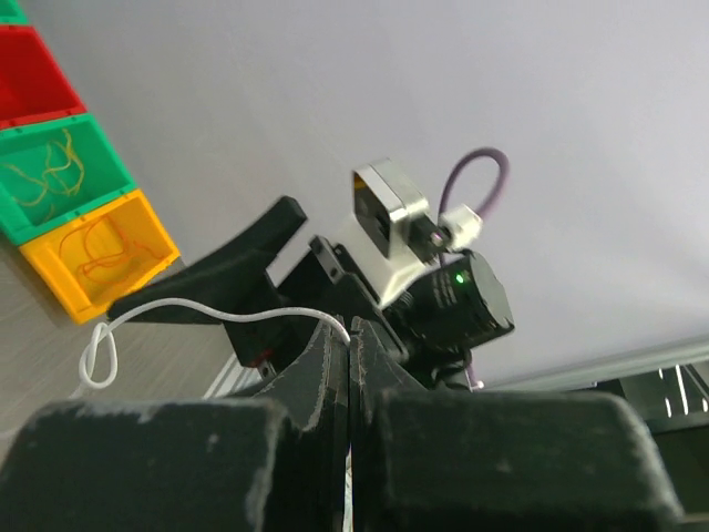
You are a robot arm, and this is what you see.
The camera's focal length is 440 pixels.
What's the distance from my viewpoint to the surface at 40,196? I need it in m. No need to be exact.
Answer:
The depth is 0.59 m.
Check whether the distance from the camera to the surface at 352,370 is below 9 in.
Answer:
Yes
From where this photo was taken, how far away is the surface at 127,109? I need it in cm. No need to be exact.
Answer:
Close to 76 cm.
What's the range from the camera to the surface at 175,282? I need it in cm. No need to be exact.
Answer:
Its depth is about 25 cm.
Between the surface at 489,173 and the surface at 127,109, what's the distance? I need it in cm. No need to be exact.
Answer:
My estimate is 63 cm.
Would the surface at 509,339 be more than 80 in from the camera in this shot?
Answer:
No
